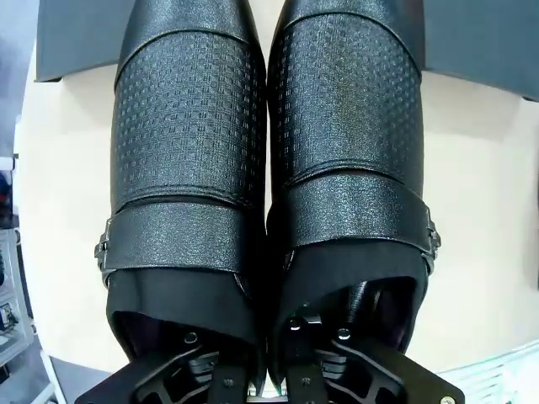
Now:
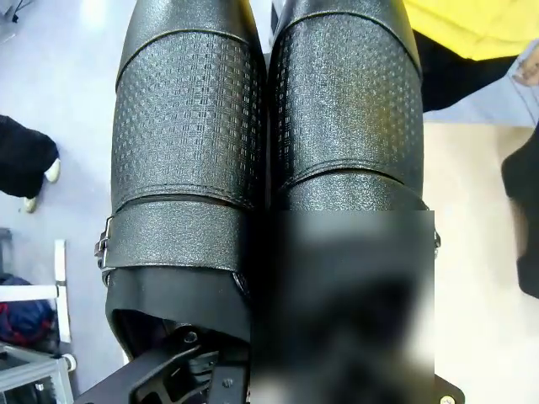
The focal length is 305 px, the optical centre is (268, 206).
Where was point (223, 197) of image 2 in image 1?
moved
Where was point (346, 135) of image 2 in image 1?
moved
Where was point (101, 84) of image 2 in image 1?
out of view
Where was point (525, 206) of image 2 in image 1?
out of view
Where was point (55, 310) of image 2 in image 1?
[10, 185]
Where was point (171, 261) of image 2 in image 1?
moved
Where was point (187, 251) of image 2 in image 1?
moved
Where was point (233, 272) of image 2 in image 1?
moved
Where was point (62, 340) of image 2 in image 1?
[14, 214]
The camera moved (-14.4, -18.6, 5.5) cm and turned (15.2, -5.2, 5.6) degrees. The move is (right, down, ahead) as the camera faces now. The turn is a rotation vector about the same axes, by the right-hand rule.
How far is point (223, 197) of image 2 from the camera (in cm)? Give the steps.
Match in image 1: it moved, so can't triangulate
Depth by eye: about 10.7 cm
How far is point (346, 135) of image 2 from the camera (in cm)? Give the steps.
Match in image 1: it moved, so can't triangulate
Depth by eye: about 10.6 cm
